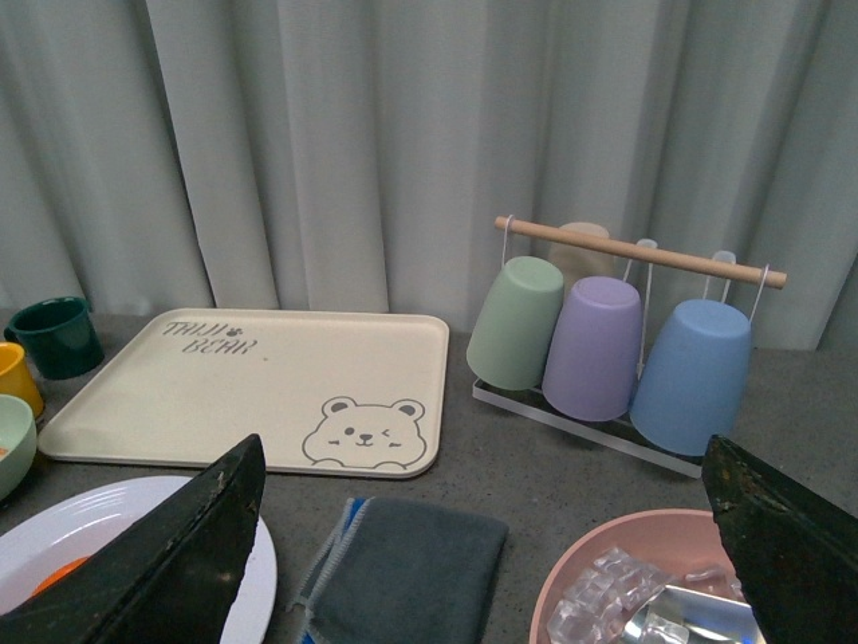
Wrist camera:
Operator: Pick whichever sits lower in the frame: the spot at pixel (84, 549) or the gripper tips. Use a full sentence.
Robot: The spot at pixel (84, 549) is lower in the frame.
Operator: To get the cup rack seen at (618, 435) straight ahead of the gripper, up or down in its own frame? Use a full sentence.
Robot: In the gripper frame, pointing straight at the cup rack seen at (618, 435) requires the gripper to move down.
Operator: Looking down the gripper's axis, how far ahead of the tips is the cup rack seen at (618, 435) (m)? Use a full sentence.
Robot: Projected onto the approach axis, the distance from the fingertips to the cup rack seen at (618, 435) comes to 0.298 metres.
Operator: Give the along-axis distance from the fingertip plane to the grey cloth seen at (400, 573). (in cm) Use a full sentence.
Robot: Ignoring sideways offset, the grey cloth seen at (400, 573) is ahead of the fingertips along the gripper's pointing direction by 15.6 centimetres.
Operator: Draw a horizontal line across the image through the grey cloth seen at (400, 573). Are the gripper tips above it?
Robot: Yes.
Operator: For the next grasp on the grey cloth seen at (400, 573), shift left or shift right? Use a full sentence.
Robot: To center on the grey cloth seen at (400, 573), the arm must translate left.
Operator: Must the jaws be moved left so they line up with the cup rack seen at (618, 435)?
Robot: no
